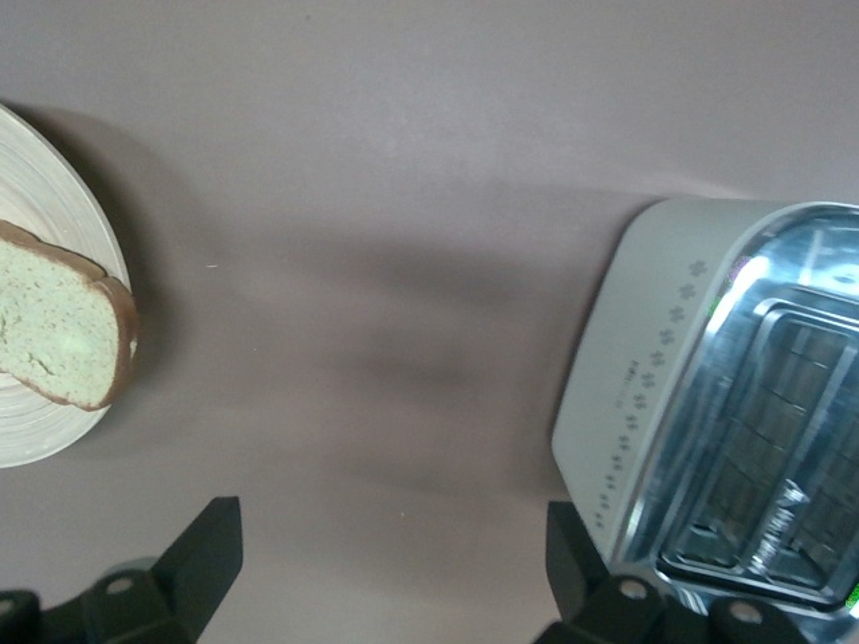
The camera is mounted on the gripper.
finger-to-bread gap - 0.356 metres
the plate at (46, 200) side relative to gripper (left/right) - left
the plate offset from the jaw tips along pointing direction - 0.243 metres
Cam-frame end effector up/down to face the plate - up
